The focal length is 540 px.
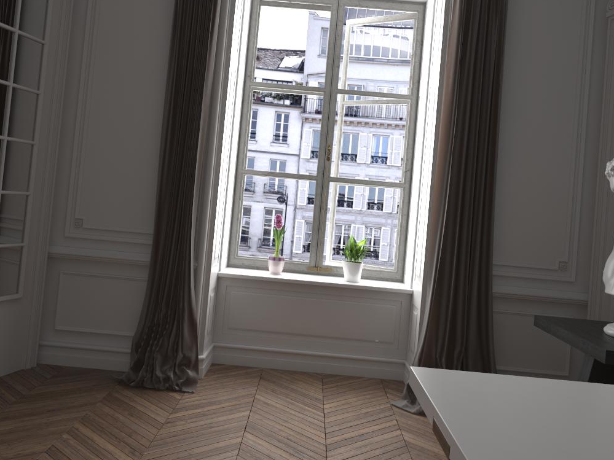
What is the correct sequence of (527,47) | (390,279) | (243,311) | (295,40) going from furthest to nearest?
(295,40) → (390,279) → (243,311) → (527,47)

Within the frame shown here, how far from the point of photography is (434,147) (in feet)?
12.4

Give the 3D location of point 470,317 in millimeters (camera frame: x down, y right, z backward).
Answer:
(578, 1081, -3652)

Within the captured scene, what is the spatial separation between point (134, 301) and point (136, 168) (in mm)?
934

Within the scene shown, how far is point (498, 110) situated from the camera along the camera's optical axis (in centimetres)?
363

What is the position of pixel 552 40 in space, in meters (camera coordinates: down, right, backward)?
(-1.34, 1.73, -3.74)

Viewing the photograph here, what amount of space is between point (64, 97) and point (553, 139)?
3463 millimetres

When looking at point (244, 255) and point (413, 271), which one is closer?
point (413, 271)

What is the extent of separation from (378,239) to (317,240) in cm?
298

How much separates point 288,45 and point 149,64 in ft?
12.5

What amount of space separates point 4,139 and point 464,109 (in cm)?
295

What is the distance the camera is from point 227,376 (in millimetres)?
3937

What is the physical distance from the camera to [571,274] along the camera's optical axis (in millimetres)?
3807

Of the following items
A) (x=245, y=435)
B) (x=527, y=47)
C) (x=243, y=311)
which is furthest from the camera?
(x=243, y=311)

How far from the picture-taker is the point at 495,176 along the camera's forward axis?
3731 millimetres

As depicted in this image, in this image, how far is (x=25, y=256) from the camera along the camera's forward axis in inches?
140

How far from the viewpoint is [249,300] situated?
165 inches

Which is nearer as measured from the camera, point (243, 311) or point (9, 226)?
point (9, 226)

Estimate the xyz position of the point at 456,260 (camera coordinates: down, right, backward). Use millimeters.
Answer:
(202, 1017, -3713)

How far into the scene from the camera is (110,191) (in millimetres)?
3817

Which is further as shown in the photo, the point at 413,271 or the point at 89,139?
the point at 413,271

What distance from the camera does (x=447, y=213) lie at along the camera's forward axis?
12.1 feet

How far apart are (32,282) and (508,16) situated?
12.3 feet
